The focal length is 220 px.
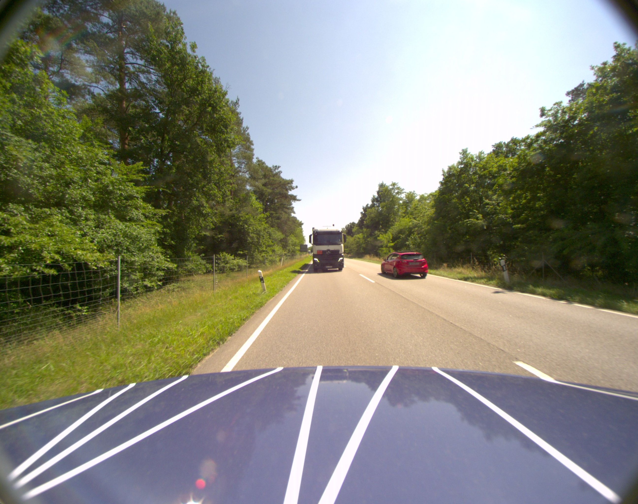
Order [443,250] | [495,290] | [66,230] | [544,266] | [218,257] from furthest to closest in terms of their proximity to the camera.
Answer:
[218,257]
[443,250]
[544,266]
[495,290]
[66,230]

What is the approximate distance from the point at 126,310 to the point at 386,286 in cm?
1105

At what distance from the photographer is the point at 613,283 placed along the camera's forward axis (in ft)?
30.3

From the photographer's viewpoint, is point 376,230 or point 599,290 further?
point 376,230

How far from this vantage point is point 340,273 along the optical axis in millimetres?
17086

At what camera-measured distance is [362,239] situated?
2275 inches

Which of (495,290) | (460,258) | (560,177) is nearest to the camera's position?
(495,290)

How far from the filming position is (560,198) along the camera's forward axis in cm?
1277

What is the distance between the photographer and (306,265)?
90.7 feet

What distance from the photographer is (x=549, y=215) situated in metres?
13.1

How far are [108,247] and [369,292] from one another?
367 inches

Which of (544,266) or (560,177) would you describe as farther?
(560,177)

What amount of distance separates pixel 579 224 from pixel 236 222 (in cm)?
2675

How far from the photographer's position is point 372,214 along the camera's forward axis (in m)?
54.7

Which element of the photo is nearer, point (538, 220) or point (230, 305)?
point (230, 305)

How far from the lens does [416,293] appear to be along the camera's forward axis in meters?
8.68

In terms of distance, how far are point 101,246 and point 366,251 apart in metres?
47.9

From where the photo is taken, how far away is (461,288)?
9.38 m

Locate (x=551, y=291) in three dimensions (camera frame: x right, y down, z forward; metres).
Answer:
(7.77, 1.24, 7.53)

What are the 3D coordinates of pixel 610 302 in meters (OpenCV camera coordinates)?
(8.22, 1.36, 6.34)

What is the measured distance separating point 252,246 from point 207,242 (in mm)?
5598

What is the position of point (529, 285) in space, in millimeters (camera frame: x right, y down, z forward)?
(8970, 1331, 9612)

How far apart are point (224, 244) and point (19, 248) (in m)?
20.2
